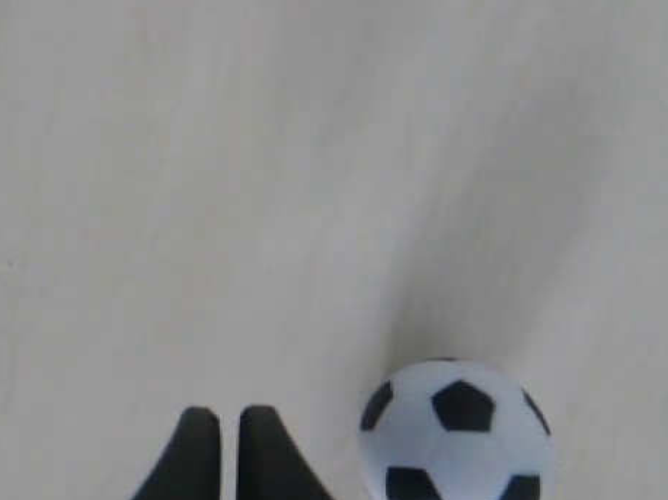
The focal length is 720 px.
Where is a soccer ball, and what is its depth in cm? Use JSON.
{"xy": [456, 452], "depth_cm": 12.3}
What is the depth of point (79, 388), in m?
0.147
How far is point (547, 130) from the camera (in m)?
0.144
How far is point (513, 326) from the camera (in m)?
0.153
